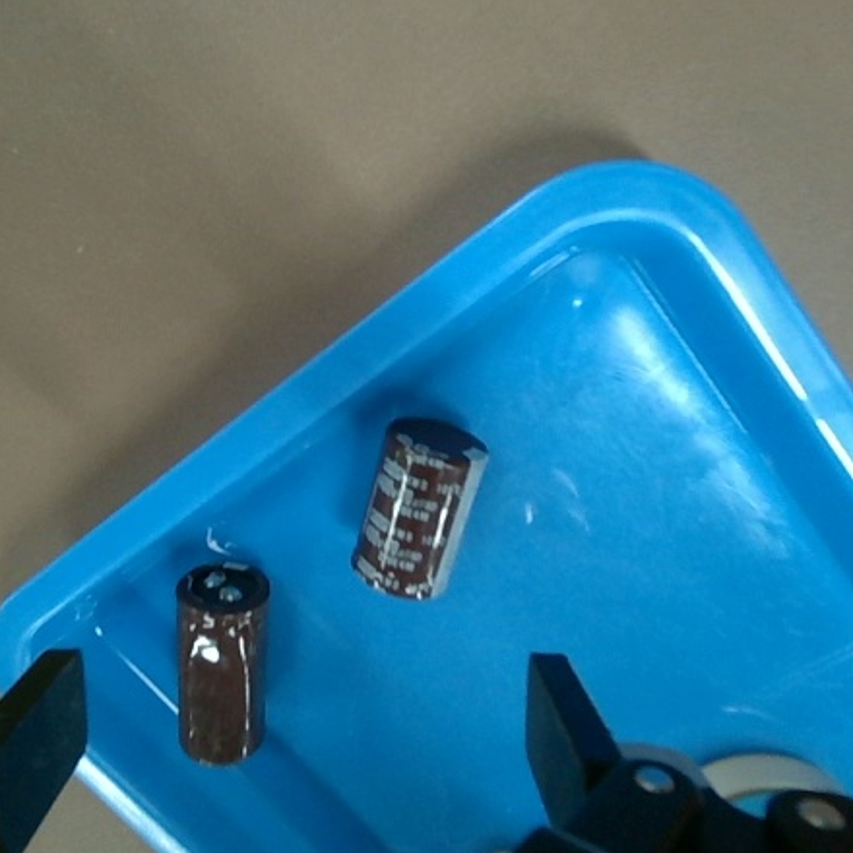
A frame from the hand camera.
1. Left or right: which direction should I push the blue tray at (702, 526) to close its gap with the photo's centre line?
a) right
b) left
b) left
2. Say the blue tray at (702, 526) is blown leftward. Does it drift toward the edge or the middle of the image?
a) the middle
b) the edge
a) the middle
